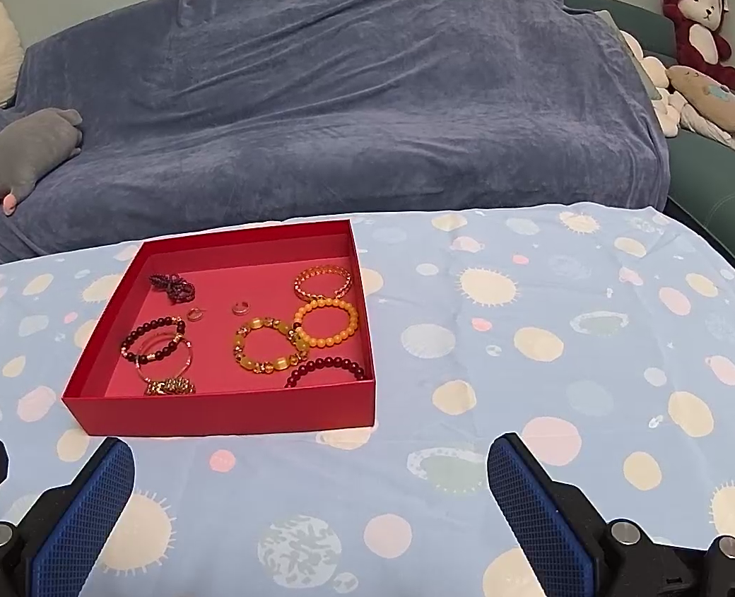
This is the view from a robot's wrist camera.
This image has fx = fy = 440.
- Say which is more distant from the camera: point (148, 563) or point (73, 541). Tell me briefly.
- Point (148, 563) is further away.
- Could you estimate how far point (263, 453) is from the camera? Tell me briefly.
- It's about 0.295 m away.
- please estimate depth for point (2, 232)
Tell me briefly.
- Maybe 0.867 m.
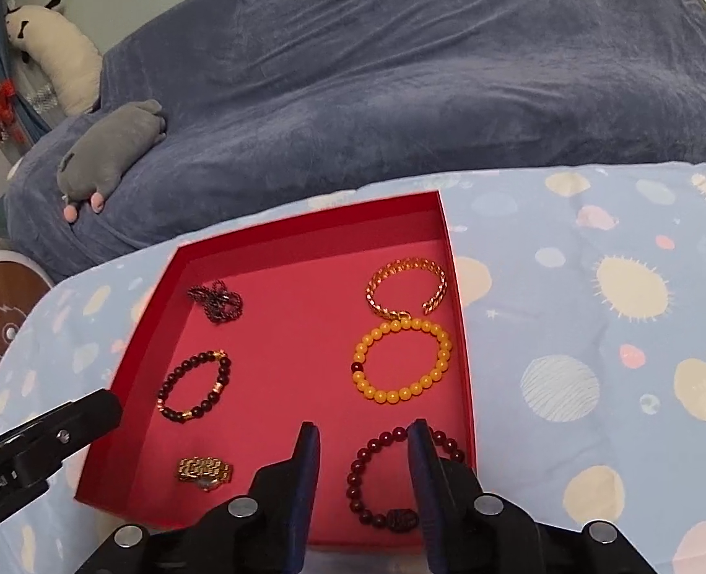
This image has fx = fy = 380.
- Say which is more distant from the camera: point (188, 33) or point (558, 198). Tell me briefly.
- Point (188, 33) is further away.
- Could you estimate how far point (216, 320) is from the camera? Tell me briefly.
- It's about 0.315 m away.
- please estimate depth for point (280, 458)
Tell me briefly.
- Maybe 0.213 m.
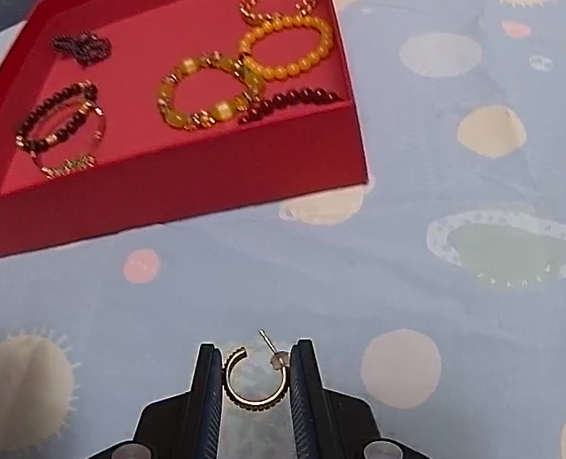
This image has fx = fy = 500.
- Say which is more distant from the camera: point (447, 159) or point (483, 244). Tell me briefly.
- Point (447, 159) is further away.
- Could you estimate how far point (332, 126) is from the camera? Tell me briefly.
- It's about 0.197 m away.
- please estimate depth for point (187, 246)
Tell me briefly.
- Maybe 0.234 m.
